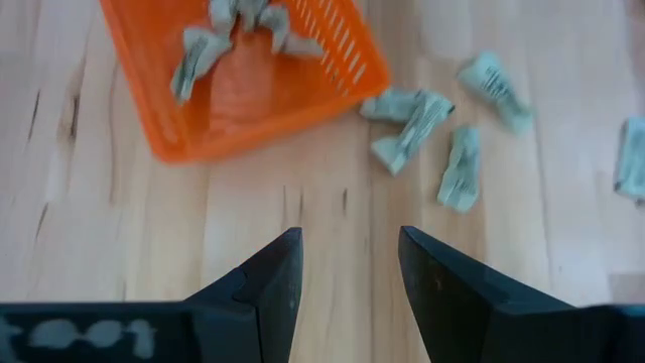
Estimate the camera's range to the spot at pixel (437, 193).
212 mm
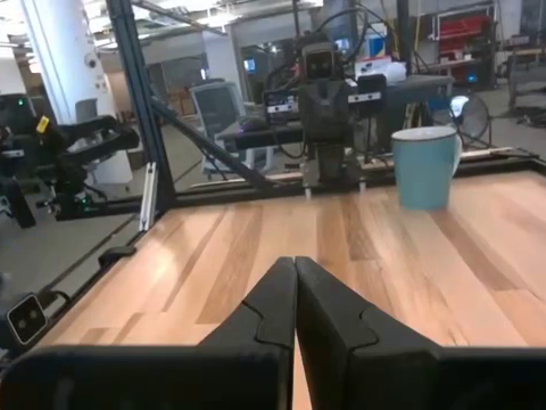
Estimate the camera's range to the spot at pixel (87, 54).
3782 mm
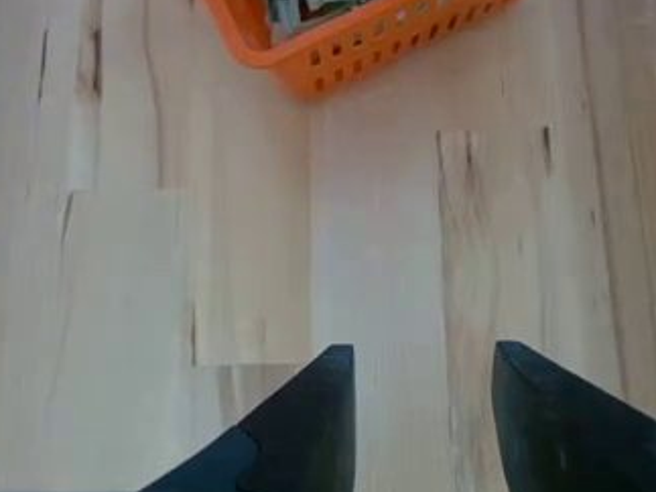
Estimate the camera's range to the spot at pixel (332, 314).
217 mm
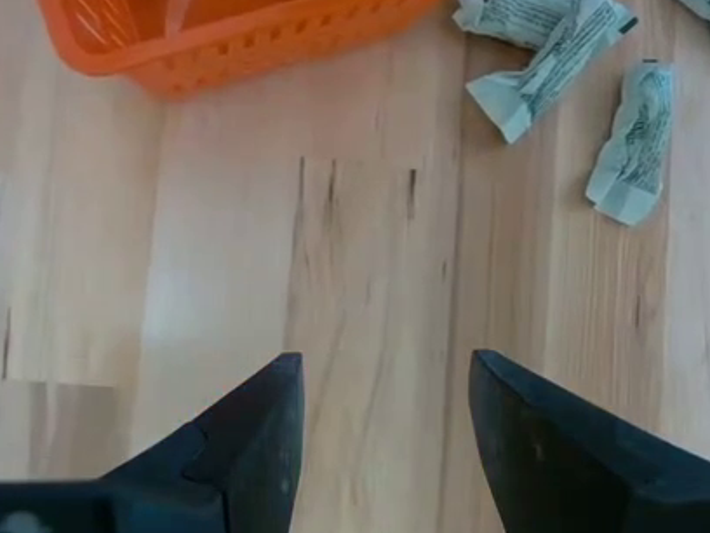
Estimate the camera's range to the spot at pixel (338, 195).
185 mm
